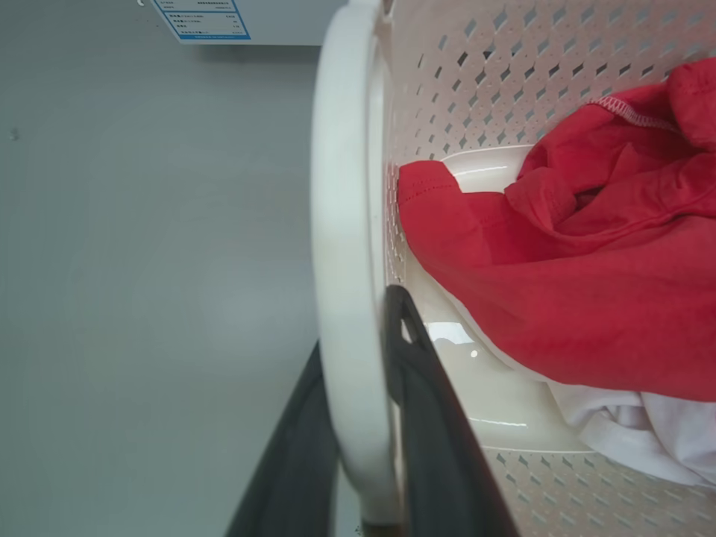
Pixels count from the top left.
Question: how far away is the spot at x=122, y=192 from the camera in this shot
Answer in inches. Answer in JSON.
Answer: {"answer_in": 10.2}

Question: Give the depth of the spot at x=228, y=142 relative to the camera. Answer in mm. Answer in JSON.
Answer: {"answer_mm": 266}

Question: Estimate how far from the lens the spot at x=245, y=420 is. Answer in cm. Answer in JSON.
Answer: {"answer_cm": 24.1}

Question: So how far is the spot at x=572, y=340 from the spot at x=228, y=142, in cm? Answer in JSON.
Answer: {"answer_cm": 24.9}

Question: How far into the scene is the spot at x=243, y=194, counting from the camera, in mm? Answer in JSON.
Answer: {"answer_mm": 262}

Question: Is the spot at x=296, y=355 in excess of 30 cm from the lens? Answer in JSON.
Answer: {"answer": false}

